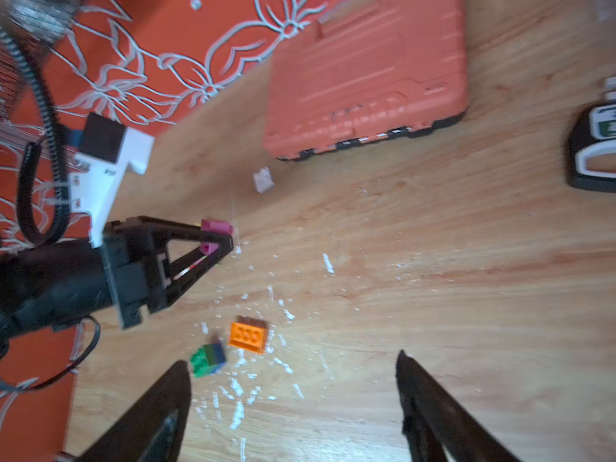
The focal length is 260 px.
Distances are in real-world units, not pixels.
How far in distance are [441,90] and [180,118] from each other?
25.57 inches

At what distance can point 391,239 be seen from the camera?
0.326 metres

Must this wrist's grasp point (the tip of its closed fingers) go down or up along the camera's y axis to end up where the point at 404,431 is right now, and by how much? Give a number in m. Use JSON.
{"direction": "down", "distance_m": 0.018}

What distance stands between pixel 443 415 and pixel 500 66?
0.374m

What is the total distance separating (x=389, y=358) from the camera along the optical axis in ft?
0.981

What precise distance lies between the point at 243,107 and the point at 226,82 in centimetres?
11.2

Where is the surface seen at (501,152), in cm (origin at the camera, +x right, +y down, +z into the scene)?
(20.7, -7.9, 28.9)

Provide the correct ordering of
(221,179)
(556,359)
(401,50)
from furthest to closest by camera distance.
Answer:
(221,179), (401,50), (556,359)

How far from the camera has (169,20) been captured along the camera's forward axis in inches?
18.86

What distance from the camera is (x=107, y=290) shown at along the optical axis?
20.5cm

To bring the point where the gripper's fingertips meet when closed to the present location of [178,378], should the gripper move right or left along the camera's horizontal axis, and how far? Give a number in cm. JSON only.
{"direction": "left", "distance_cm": 3.8}

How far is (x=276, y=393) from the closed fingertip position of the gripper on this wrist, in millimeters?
308

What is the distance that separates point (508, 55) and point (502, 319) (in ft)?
0.901

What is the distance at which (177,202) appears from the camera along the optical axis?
0.579 meters

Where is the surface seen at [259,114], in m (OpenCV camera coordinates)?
(-0.099, -0.216, 0.505)

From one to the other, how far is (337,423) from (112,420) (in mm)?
517

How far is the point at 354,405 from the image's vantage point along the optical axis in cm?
30.6

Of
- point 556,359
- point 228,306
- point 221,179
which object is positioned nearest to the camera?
point 556,359

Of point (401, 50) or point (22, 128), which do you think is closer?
point (401, 50)

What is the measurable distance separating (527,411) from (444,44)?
1.124 feet

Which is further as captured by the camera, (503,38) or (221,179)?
(221,179)

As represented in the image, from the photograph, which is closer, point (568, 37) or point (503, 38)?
point (568, 37)

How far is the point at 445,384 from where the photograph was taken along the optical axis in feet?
0.885

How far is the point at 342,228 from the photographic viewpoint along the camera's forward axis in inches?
14.27

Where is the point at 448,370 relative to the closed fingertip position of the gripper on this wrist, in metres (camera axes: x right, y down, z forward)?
(0.145, 0.082, 0.175)

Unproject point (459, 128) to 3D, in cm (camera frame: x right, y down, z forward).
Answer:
(17.9, -11.4, 31.6)

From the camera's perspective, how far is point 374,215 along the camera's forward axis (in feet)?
1.127
